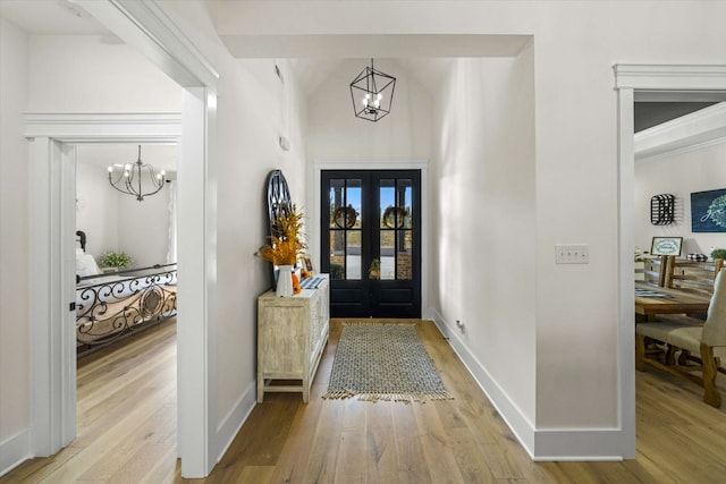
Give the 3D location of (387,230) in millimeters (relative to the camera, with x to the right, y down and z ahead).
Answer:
(372, -173, 5137)

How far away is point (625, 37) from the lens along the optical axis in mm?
1926

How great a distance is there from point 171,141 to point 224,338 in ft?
4.08

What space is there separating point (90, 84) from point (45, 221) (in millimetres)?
856

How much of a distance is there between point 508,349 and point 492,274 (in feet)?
1.93

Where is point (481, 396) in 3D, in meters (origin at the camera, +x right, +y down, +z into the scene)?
(0.95, 1.23, 2.70)

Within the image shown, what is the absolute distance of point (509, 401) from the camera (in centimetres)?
229

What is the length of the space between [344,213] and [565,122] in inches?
139

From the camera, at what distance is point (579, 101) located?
193 centimetres

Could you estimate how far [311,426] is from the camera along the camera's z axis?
2273 mm

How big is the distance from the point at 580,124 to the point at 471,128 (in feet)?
4.47

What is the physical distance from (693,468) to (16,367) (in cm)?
379

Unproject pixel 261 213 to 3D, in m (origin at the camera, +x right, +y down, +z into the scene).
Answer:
(-0.86, -0.24, 2.85)

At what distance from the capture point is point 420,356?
3537 millimetres

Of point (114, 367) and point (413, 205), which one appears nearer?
point (114, 367)

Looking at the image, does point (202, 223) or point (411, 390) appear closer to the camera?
point (202, 223)

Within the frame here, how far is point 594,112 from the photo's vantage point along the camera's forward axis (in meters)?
1.93

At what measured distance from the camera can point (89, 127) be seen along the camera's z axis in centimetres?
201

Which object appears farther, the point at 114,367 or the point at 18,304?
the point at 114,367

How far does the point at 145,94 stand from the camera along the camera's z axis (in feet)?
6.71

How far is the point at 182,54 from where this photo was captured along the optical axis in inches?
61.0

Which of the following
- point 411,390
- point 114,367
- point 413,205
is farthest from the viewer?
point 413,205

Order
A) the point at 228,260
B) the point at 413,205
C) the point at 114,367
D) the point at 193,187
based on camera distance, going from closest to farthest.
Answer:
the point at 193,187, the point at 228,260, the point at 114,367, the point at 413,205
